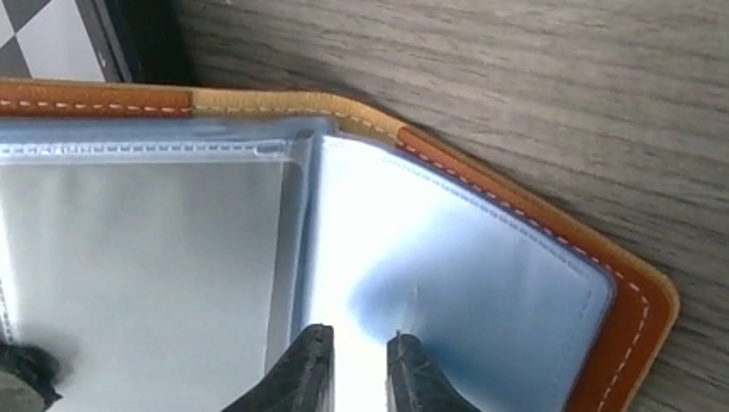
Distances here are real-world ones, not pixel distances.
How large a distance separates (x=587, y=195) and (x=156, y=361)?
0.09m

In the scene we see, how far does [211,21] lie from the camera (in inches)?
6.65

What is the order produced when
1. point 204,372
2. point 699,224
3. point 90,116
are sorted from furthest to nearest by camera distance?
point 204,372 > point 90,116 > point 699,224

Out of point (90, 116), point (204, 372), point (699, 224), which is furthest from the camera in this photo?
point (204, 372)

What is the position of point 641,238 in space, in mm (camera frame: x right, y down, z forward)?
(43, 5, 112)

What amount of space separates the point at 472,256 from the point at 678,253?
35 mm

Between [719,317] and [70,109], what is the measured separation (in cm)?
11.1

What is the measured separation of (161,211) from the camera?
0.437ft

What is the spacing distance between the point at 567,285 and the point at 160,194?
0.237 ft

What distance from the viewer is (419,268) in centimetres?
13.9

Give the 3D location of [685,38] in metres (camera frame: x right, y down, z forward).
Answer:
(0.043, -0.022, 0.100)

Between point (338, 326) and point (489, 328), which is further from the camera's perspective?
point (338, 326)

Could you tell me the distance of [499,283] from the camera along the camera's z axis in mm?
127

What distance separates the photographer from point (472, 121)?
0.13m

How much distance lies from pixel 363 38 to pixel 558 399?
0.244 feet

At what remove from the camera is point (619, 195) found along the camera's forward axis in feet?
0.37

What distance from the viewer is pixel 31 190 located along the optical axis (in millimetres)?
127

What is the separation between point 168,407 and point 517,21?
106mm

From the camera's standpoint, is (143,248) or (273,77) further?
(273,77)

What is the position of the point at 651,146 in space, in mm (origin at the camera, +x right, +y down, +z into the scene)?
(42, -9, 107)

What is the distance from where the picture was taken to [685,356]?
112mm

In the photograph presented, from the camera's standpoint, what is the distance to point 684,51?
10.0 cm
